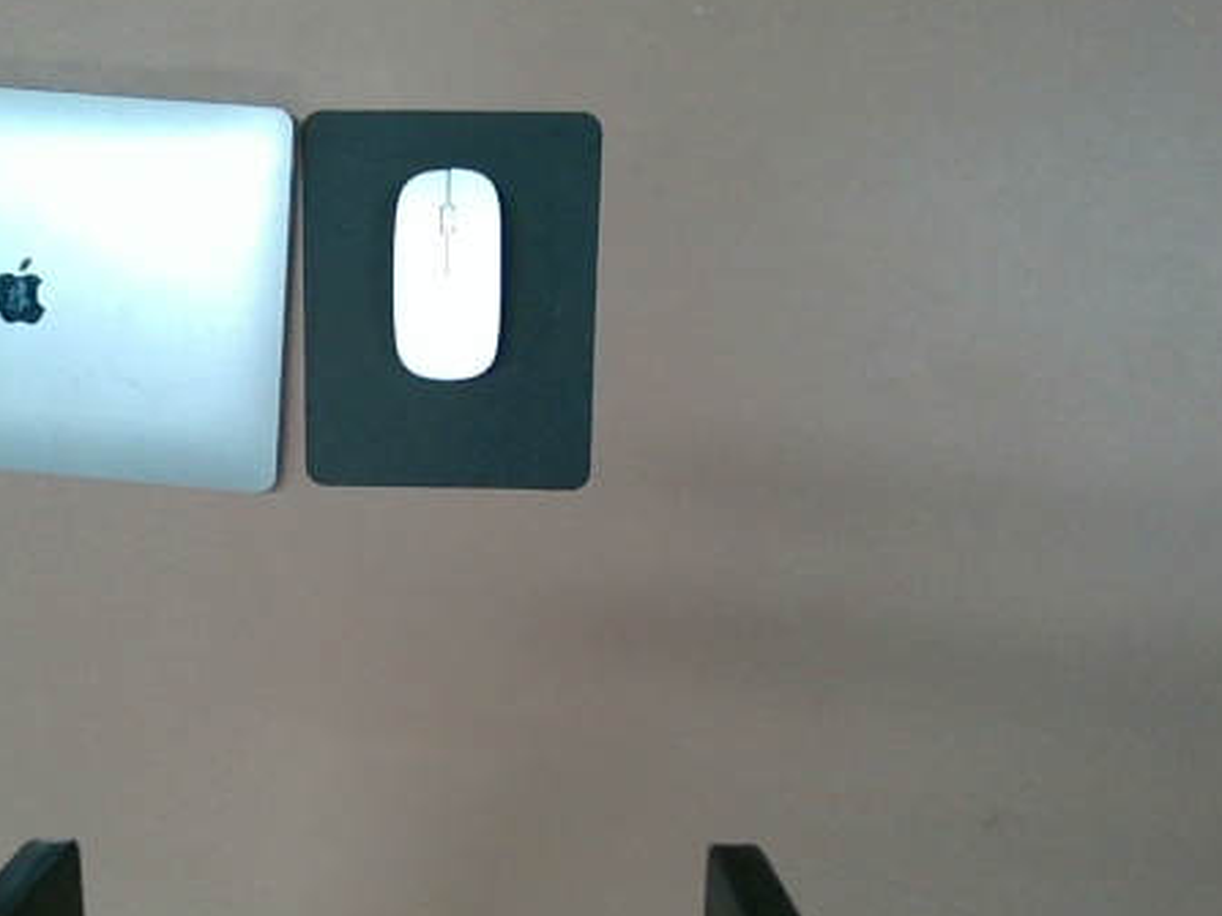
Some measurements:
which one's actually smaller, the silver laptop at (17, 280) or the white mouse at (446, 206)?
the white mouse
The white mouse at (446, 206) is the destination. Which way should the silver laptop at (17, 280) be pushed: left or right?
right
